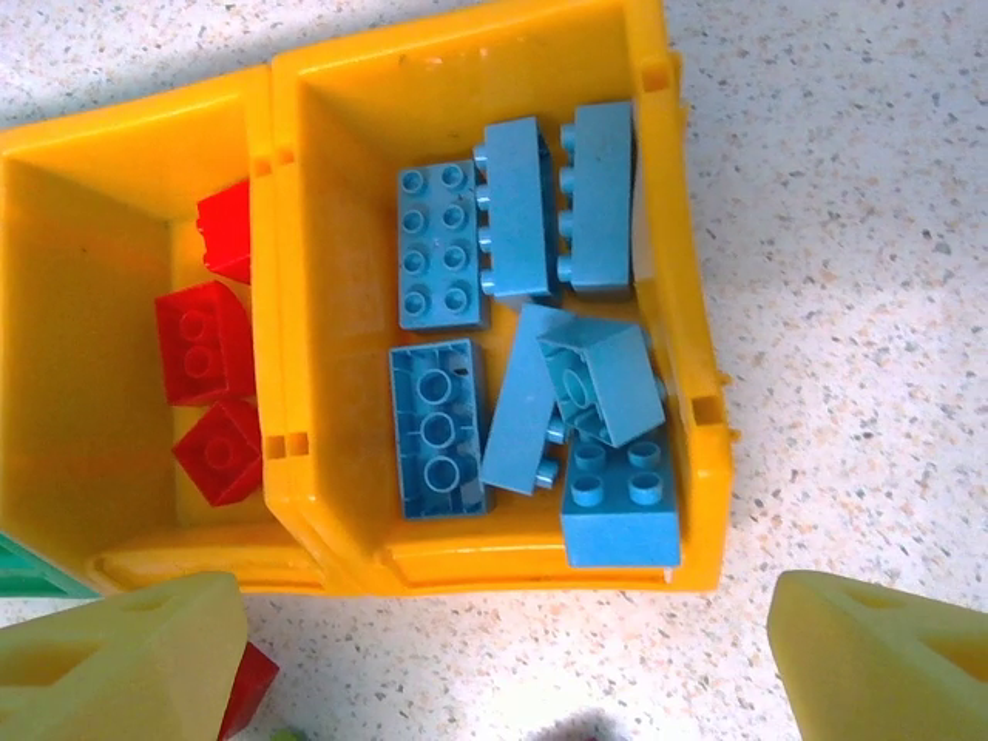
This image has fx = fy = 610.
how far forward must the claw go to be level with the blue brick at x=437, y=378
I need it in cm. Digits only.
13.3

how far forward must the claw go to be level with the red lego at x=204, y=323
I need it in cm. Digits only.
16.8

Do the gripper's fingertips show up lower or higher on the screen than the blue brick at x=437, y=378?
lower

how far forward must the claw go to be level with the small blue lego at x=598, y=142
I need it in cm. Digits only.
15.1

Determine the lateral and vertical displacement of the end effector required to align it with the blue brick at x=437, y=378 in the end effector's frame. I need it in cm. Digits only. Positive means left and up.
[+2.4, -2.8]

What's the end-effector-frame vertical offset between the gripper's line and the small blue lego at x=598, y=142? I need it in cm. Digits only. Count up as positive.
+5.3

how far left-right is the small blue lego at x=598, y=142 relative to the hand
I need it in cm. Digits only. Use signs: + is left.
-3.2

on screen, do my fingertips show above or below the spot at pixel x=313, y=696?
above

